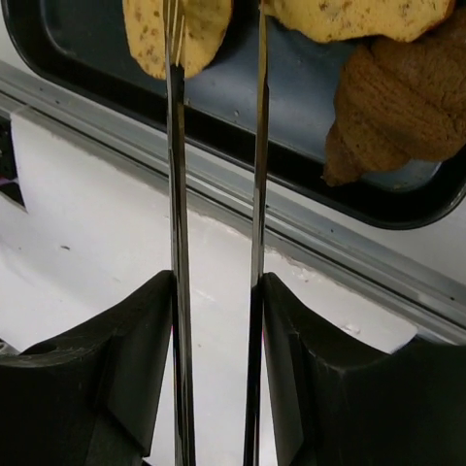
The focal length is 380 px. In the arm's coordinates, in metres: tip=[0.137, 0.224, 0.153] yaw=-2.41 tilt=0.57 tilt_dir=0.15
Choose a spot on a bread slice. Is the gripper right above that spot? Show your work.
Bread slice: at (207, 16)
Spot straight below the gripper: (322, 159)
Offset right in the picture ≈ -0.061 m
Offset up in the picture ≈ 0.083 m
Picture right, in the arm's axes = (cos(yaw), sin(yaw)) = (cos(-2.41), sin(-2.41)) = (-0.744, -0.668)
Picture up, in the arm's axes = (-sin(yaw), cos(yaw)) = (0.668, -0.744)
Move = offset right · picture right + offset up · picture up = -0.061 · (-0.744, -0.668) + 0.083 · (0.668, -0.744) = (0.101, -0.021) m
New position = tip + move = (0.137, 0.224) + (0.101, -0.021) = (0.238, 0.203) m
Length of the move = √(0.101² + (-0.021)²) = 0.103 m
Lined up (within 0.02 m)? 0.103 ≥ 0.02, so no
